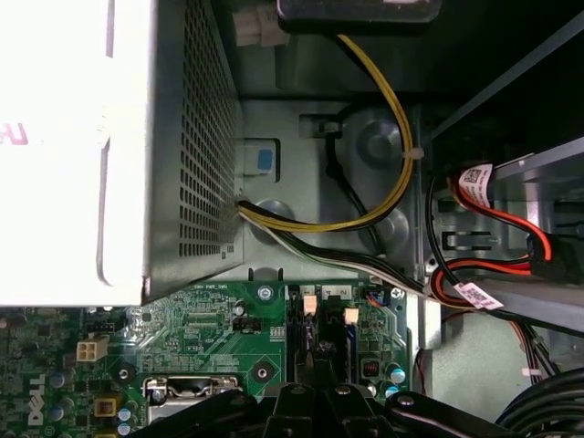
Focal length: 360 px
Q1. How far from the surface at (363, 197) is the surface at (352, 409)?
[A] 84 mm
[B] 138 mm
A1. B

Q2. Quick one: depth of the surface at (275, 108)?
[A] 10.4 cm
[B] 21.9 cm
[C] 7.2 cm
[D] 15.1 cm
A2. B

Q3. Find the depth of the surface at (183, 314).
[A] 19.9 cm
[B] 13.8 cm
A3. A

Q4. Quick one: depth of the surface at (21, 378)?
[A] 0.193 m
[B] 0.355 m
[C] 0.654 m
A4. A

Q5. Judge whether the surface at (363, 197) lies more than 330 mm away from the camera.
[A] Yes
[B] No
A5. B

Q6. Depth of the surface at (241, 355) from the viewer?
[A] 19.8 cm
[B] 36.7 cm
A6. A

